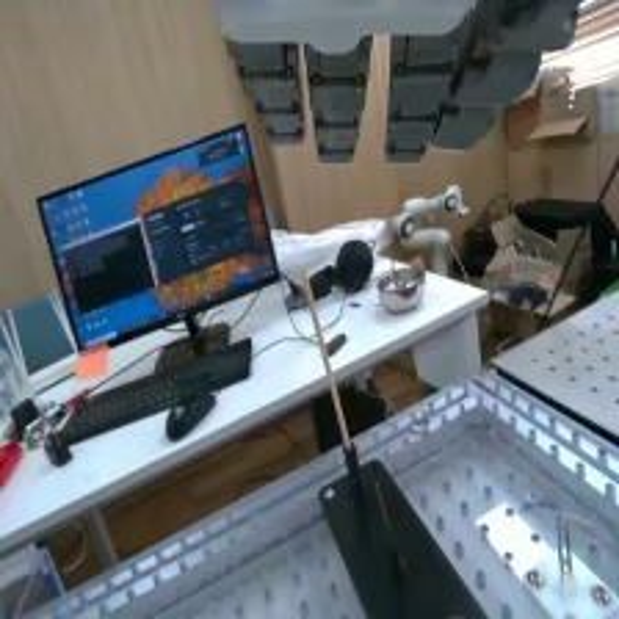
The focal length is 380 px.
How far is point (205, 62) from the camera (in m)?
2.53
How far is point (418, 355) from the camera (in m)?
0.82
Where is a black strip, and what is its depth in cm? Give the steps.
Pixel: (402, 554)
Endpoints: (354, 586), (429, 534)
Size in pixels = √((429 - 354)² + (586 - 534)²) = 91 px
Actual size ≈ 6.7 cm
Depth = focal length · actual size / size in pixels = 380 · 6.7 / 91 = 28.0 cm
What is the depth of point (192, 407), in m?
0.71
